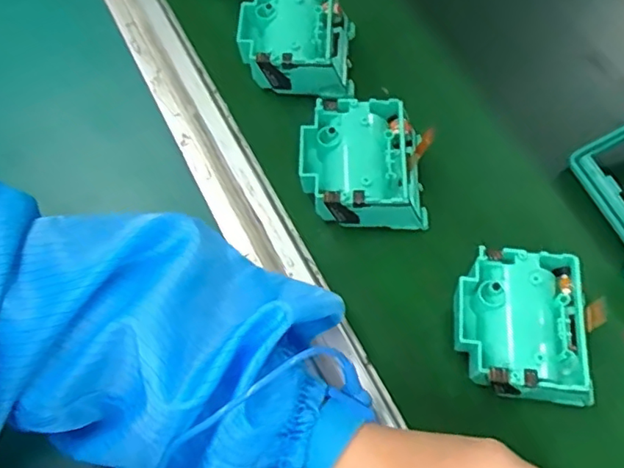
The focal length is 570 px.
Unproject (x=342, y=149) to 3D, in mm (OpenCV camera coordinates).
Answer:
(19, -52, 353)

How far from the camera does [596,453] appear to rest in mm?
301

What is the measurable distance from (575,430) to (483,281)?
0.09 meters

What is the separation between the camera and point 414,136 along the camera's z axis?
36.9 cm

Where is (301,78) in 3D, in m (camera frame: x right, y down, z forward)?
(-0.007, -0.107, 0.393)

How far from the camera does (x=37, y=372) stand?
269 mm

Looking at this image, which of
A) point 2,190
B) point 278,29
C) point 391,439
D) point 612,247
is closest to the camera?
point 391,439

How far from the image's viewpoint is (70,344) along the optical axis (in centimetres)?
26.7

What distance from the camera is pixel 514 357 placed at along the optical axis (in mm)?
291

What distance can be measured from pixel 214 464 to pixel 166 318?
2.63 inches

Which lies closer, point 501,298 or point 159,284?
point 159,284

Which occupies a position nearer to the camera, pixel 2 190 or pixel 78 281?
pixel 78 281

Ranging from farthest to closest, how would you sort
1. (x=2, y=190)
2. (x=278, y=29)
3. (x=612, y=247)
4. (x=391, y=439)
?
(x=278, y=29) → (x=612, y=247) → (x=2, y=190) → (x=391, y=439)

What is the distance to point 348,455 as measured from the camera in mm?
249

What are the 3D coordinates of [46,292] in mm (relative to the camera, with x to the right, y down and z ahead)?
(-123, 27, 266)

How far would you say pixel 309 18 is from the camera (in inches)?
15.69

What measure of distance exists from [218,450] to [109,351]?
0.07 meters

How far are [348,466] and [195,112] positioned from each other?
0.27 m

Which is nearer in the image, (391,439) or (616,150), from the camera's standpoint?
(391,439)

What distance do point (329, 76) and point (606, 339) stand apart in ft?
0.79

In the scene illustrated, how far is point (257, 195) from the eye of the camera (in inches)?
14.87

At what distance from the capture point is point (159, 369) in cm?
24.5

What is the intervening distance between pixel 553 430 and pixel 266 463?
158 mm
